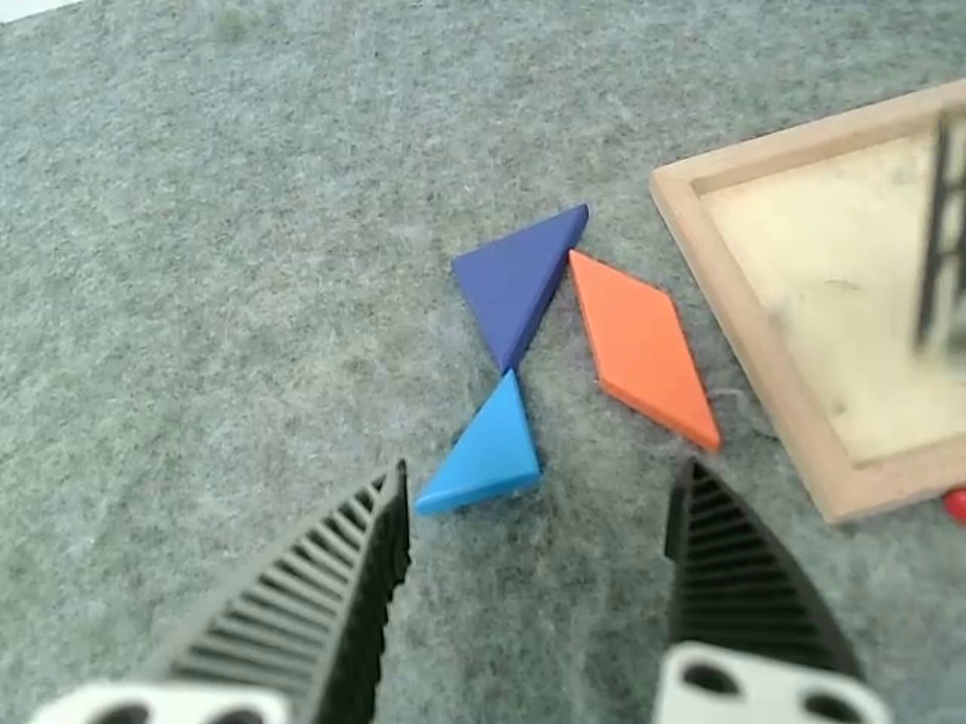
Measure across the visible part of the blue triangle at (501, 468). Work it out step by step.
True size ~ 2.2 cm
Opposite edges: (459, 438), (525, 486)
Size in the image = sqrt((525 - 459)**2 + (486 - 438)**2) = 82 px
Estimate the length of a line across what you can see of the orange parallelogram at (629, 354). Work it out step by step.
True size ~ 2.7 cm
Opposite edges: (594, 367), (684, 336)
Size in the image = sqrt((684 - 594)**2 + (367 - 336)**2) = 95 px
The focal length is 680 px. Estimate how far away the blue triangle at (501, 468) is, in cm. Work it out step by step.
Distance = focal length * true size / size in the image = 680 * 2.2 / 82 = 18.2 cm
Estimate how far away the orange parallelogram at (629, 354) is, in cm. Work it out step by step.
Distance = focal length * true size / size in the image = 680 * 2.7 / 95 = 19.3 cm
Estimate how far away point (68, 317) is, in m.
0.244
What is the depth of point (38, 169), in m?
0.290
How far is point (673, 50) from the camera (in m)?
0.258
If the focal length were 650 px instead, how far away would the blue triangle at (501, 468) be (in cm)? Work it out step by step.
Distance = focal length * true size / size in the image = 650 * 2.2 / 82 = 17.4 cm
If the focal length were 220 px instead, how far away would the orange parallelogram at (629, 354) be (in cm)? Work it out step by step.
Distance = focal length * true size / size in the image = 220 * 2.7 / 95 = 6.3 cm
